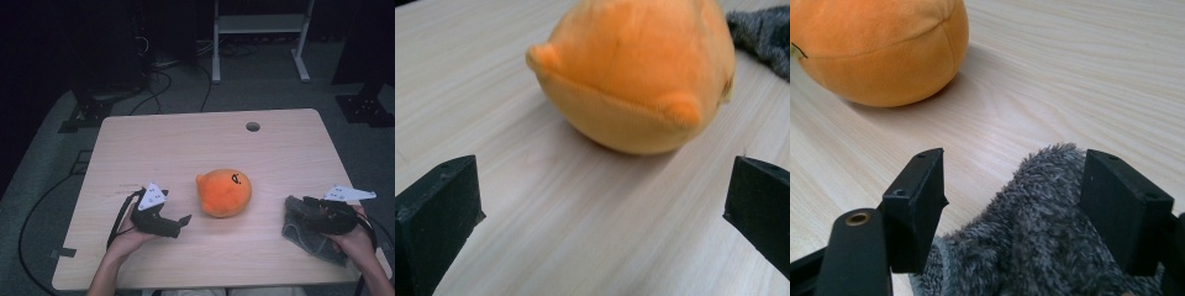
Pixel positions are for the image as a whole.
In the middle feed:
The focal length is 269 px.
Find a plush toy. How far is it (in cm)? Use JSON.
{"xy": [637, 74], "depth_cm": 13.7}
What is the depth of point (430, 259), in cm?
6.5
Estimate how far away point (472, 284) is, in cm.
15.1
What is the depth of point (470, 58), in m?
0.30
